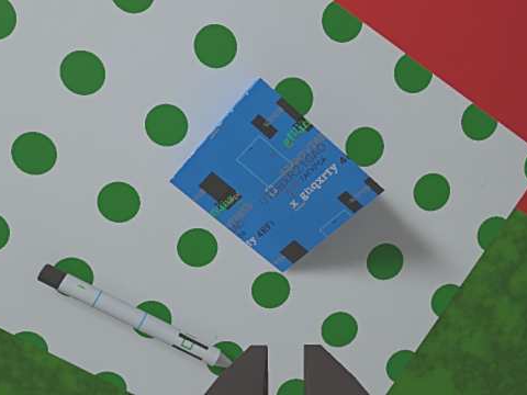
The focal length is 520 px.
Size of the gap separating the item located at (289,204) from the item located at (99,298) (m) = 0.07
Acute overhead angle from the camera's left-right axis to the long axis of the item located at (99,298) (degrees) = 31
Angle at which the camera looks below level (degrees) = 79
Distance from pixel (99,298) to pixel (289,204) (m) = 0.13
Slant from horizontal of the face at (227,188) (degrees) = 28
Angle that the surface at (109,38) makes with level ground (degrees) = 0
